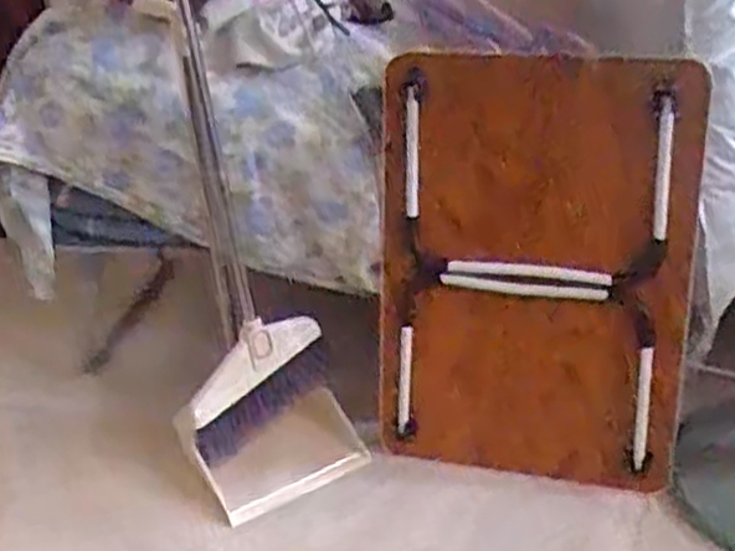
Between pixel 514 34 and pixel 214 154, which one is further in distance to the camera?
pixel 514 34

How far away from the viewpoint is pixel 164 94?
1.373 metres

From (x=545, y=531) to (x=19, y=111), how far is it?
0.987 metres

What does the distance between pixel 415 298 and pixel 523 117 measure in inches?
13.25

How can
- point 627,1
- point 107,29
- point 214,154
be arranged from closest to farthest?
point 107,29 < point 214,154 < point 627,1

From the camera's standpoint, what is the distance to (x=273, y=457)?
1521mm

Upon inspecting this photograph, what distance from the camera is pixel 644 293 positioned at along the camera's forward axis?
1.452 m

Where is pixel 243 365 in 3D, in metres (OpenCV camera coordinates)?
(-0.199, 0.145, 1.519)

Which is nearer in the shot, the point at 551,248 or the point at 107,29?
the point at 107,29

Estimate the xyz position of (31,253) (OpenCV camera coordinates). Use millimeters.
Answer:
(-558, -36, 1559)

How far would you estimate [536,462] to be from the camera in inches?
59.48

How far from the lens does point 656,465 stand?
146.3 centimetres

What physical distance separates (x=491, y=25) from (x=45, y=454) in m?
1.034

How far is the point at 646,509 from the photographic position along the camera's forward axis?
4.696 feet

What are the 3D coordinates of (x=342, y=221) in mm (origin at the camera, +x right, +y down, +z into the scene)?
(-40, -85, 1490)

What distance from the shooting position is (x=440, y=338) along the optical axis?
5.062 ft

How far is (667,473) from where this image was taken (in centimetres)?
146.0

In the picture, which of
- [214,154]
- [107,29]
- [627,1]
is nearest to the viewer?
[107,29]

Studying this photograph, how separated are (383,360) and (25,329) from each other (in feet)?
2.056

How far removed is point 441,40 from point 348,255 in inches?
14.86

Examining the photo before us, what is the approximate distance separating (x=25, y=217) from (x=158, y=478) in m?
0.472

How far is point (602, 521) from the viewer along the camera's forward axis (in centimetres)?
141.4

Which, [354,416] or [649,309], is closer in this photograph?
[649,309]
